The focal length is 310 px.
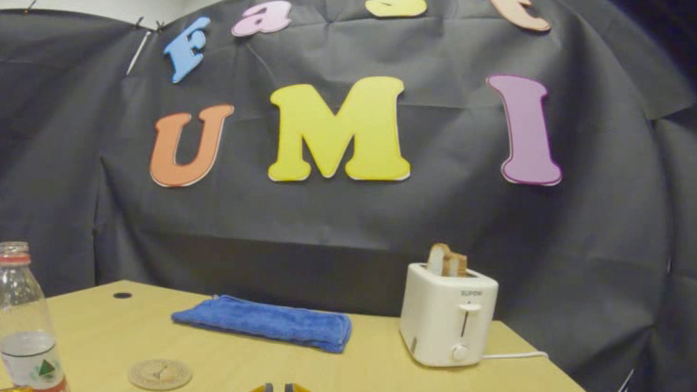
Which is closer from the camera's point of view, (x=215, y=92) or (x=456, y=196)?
(x=456, y=196)

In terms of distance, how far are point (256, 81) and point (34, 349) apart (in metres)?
0.886

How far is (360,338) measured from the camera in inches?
20.02

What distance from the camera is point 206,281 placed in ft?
2.318

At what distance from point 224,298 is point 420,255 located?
0.455 metres

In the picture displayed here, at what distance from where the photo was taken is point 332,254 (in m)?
0.660

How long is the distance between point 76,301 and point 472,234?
93.4 centimetres

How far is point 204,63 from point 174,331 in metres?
0.973

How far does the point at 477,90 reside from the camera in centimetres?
63.9

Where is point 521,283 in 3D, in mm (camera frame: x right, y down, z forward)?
(408, 194, 579)

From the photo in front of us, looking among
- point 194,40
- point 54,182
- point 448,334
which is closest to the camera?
point 448,334

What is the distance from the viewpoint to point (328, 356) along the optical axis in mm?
419

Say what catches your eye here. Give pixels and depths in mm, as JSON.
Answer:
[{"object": "round coaster", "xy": [159, 374], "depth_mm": 265}, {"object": "bottle", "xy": [35, 349], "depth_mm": 103}]

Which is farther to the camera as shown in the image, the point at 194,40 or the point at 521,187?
the point at 194,40

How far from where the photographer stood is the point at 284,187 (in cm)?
72.1

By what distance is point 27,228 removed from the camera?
1.696 ft

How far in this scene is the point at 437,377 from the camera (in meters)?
0.359

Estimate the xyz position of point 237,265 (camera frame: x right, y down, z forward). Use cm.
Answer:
(-27.8, 19.6, 69.7)
